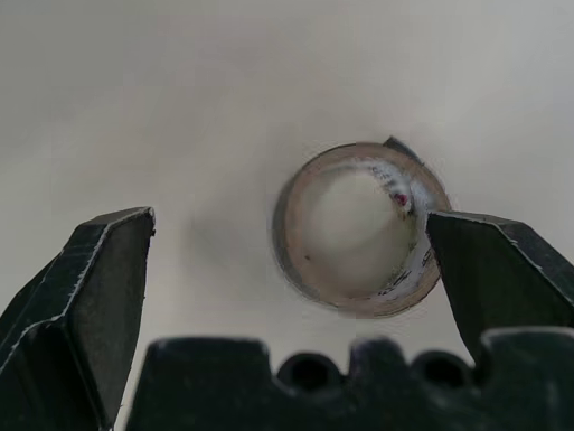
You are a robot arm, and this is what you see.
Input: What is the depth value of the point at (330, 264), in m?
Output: 0.129 m.
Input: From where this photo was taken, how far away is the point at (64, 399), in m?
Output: 0.061 m.
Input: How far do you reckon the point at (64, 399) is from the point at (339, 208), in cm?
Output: 9.1 cm.
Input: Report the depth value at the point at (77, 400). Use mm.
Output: 63 mm.
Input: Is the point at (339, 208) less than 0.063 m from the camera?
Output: No.
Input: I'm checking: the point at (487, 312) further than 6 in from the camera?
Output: No.
